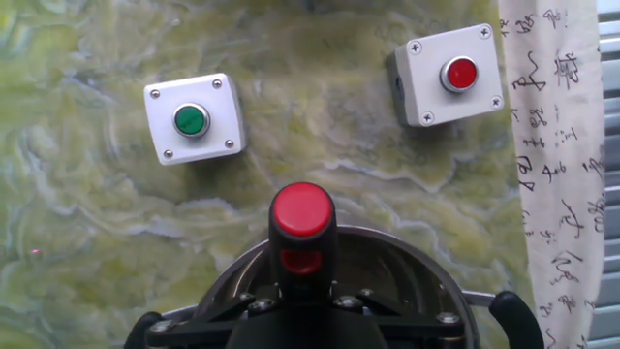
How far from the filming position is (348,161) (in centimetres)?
45.8

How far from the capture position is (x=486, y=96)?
1.223 feet

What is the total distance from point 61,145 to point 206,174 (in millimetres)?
145

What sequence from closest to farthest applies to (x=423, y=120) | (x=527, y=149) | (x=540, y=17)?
(x=423, y=120), (x=540, y=17), (x=527, y=149)

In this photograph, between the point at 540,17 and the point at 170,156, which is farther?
the point at 540,17

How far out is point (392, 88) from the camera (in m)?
0.449

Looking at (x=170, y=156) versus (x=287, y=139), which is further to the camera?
(x=287, y=139)

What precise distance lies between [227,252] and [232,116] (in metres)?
0.161

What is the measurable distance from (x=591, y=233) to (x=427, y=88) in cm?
26.1

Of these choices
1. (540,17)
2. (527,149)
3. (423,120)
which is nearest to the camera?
(423,120)

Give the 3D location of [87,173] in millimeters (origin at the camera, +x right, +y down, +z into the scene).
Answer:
(-228, 3, 445)

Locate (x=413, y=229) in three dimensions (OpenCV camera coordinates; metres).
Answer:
(0.108, 0.063, 0.471)

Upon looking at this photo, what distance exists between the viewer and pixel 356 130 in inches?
17.88

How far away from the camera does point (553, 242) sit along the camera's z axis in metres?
0.476

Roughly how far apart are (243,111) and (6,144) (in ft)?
0.777

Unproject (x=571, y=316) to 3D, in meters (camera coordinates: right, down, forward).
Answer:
(0.284, 0.161, 0.484)

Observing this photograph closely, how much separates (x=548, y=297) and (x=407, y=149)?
0.752ft

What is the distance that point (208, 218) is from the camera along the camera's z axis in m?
0.458

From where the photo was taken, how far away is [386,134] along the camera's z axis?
0.456 metres

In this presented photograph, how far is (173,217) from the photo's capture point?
17.94 inches

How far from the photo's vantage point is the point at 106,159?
17.50 inches

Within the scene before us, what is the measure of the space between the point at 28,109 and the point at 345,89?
315mm

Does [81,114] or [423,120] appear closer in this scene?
[423,120]
